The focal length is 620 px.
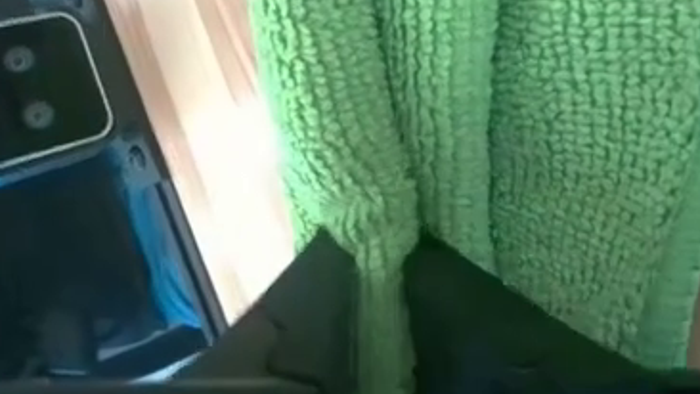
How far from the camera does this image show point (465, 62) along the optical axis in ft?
0.28

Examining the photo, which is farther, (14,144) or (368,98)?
(14,144)

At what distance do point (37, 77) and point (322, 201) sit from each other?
13.0 centimetres

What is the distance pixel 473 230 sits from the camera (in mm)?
97

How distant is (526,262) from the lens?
0.10 meters

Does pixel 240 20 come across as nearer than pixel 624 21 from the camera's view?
No

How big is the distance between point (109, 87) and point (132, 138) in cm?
1.9

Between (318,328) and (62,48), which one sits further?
(62,48)

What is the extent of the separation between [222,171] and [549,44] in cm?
11.2

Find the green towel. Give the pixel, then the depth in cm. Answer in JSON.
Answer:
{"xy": [373, 209], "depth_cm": 9.1}

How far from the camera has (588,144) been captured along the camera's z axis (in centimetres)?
8.8

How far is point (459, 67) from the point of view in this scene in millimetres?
86

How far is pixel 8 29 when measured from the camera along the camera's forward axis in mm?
174

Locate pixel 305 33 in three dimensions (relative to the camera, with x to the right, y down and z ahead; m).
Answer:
(-0.007, -0.024, 0.088)

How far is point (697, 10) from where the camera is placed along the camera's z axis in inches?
2.90

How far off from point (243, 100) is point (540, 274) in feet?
0.29

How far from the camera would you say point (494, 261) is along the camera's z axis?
0.10 meters

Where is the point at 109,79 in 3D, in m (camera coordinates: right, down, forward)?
(-0.077, -0.038, 0.192)
